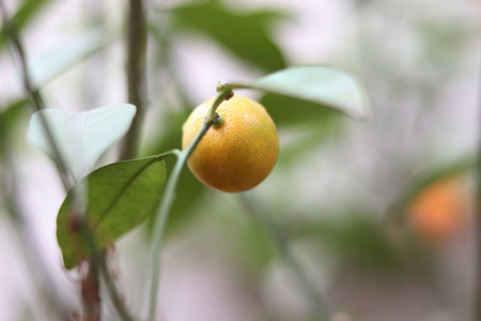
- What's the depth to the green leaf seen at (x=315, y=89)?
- About 0.263 metres from the camera.
